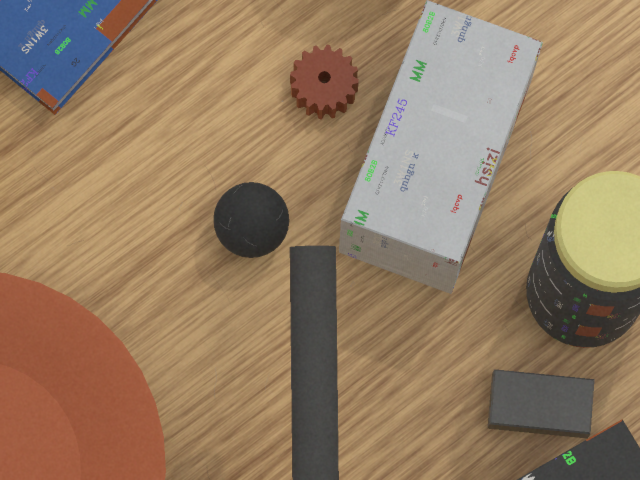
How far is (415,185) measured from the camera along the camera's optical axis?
1251 mm

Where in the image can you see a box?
(438, 146)

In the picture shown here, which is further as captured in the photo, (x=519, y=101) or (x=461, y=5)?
(x=461, y=5)

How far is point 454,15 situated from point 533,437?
223 millimetres

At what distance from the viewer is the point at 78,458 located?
128.6 cm

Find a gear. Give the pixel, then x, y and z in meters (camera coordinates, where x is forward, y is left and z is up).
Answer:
(319, 72), at (1.322, 0.000, 0.089)

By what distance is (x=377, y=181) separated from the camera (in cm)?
125.2

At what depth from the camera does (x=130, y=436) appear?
50.32 inches

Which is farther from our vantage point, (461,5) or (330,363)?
(461,5)

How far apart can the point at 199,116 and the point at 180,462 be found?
187 mm

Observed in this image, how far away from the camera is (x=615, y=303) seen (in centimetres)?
119.4

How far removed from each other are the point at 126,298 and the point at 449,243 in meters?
0.182

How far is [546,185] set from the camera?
1.327 meters

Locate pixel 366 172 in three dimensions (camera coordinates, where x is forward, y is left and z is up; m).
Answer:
(1.253, -0.023, 0.034)

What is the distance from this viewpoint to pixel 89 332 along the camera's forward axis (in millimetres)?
1288

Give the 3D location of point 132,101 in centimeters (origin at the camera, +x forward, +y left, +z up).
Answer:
(133.6, 10.1, 7.5)

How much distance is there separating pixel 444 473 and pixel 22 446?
0.219 m

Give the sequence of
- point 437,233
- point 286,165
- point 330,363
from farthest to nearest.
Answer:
point 286,165 → point 437,233 → point 330,363

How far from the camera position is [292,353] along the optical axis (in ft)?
3.846
